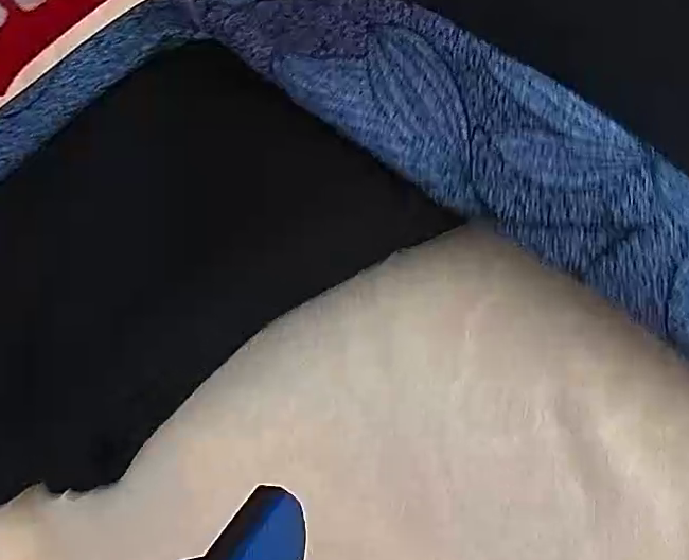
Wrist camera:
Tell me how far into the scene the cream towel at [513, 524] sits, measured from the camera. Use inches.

7.6 in

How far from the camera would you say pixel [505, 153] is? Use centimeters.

19.4 cm

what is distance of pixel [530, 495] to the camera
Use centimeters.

19.3 cm

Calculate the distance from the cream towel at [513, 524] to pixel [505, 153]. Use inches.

4.6 in

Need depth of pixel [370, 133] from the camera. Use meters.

0.211 m

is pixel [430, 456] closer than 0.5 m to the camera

yes

